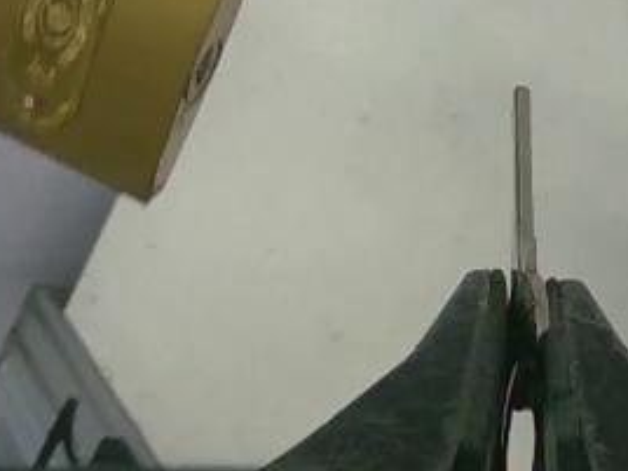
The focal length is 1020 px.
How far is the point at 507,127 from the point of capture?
1.573 ft

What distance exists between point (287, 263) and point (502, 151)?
16.5 centimetres

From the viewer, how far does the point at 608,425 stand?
0.09 meters

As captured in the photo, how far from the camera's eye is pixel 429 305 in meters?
0.50

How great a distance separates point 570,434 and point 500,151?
1.324 feet

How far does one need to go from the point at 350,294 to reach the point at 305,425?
71 millimetres

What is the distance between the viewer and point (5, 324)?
2.759 feet

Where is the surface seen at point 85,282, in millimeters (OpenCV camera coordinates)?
(-158, 32, 791)

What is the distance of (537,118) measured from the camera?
46.5cm

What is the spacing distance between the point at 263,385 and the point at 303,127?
151 mm

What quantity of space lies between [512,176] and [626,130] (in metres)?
0.07

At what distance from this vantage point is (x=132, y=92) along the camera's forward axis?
19.5 centimetres

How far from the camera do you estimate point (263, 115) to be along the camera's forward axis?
2.150ft

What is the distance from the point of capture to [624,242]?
0.41 metres

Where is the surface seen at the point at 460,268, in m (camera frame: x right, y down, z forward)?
(0.071, 0.016, 0.484)

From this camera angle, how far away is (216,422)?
615 millimetres

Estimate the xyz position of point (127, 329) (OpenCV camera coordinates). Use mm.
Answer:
(-118, 61, 724)
